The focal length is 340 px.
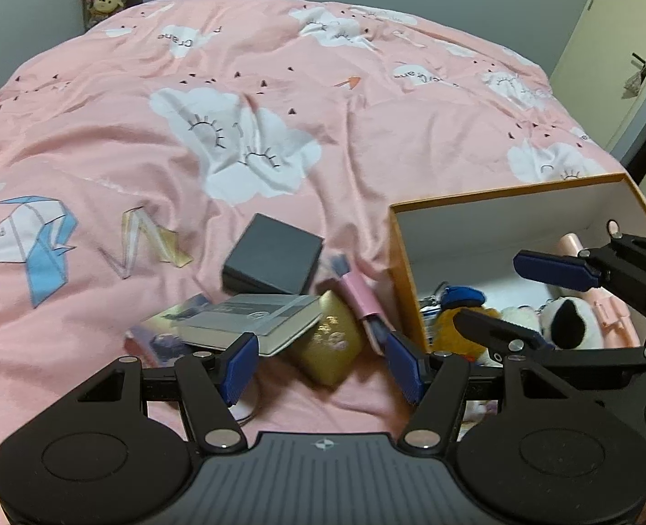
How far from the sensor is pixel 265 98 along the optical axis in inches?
17.87

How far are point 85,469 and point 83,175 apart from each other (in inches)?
12.74

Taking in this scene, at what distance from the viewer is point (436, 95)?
59.6cm

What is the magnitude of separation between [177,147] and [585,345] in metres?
0.46

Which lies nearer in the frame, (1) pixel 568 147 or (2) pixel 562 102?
(1) pixel 568 147

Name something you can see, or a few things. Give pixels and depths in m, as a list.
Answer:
- orange-rimmed box (510, 193): 0.281 m
- gold pouch (328, 349): 0.275 m

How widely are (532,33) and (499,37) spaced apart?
0.30 metres

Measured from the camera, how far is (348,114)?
0.46m

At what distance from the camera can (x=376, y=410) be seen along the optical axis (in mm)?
284

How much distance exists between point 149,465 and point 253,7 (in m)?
0.87

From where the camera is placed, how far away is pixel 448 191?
0.41 m

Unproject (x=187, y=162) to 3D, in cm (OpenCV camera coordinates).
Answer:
(-14.7, -10.8, 33.9)

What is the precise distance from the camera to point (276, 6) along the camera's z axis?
64.0 cm

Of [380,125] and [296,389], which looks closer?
[296,389]

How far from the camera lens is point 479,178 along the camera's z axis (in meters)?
0.43

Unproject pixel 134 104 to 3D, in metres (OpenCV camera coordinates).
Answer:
(-0.228, -0.190, 0.334)

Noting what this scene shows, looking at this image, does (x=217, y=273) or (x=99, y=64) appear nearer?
(x=217, y=273)

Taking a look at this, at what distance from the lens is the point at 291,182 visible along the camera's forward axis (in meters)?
0.42
